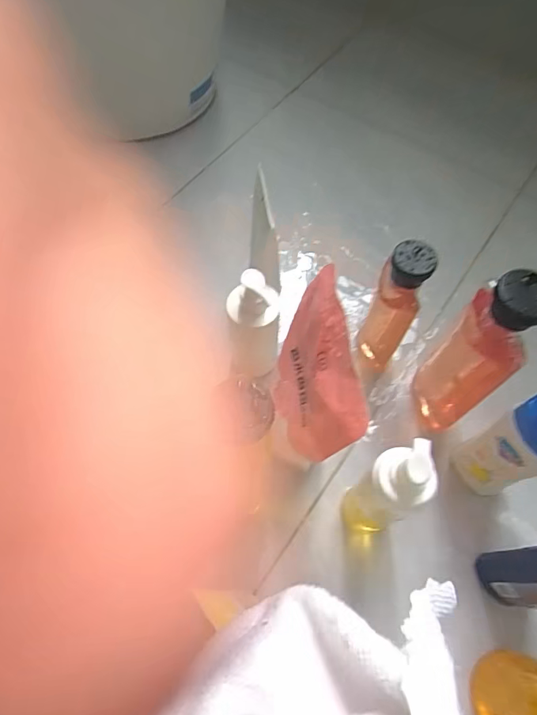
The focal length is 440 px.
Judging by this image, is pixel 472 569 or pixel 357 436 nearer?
pixel 357 436

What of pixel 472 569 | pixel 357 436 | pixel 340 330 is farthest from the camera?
pixel 472 569

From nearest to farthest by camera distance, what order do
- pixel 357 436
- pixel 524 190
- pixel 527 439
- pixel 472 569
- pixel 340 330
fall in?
pixel 357 436
pixel 340 330
pixel 527 439
pixel 472 569
pixel 524 190

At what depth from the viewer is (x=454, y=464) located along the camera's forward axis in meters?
0.466

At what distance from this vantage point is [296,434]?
35.5cm

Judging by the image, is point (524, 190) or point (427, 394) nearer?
point (427, 394)

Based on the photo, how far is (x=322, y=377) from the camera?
0.327m

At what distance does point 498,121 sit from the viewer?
2.421ft

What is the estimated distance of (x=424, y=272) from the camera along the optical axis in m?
0.381

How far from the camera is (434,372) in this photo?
1.552ft

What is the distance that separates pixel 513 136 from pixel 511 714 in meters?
0.770

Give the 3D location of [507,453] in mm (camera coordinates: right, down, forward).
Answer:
(203, 82, 376)

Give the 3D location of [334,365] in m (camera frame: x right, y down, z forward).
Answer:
(0.047, 0.006, 0.317)

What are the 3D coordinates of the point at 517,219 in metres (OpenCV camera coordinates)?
(0.345, -0.192, 0.613)

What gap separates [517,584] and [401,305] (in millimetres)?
254

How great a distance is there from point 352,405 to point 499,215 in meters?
0.490

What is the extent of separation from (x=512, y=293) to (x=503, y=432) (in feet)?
0.422

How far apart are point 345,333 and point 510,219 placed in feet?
1.461

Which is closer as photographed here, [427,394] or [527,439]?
[527,439]

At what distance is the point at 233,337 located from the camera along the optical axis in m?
0.463

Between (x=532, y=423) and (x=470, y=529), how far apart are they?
15.5 centimetres

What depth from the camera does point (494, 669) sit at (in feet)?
1.190

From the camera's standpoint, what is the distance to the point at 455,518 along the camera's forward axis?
0.451 m
